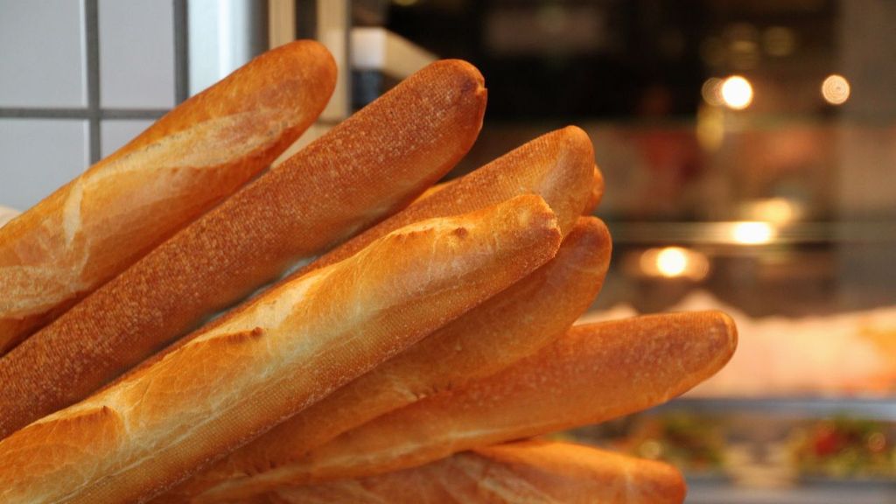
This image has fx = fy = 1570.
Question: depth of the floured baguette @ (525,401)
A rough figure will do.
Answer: 1.00 meters.

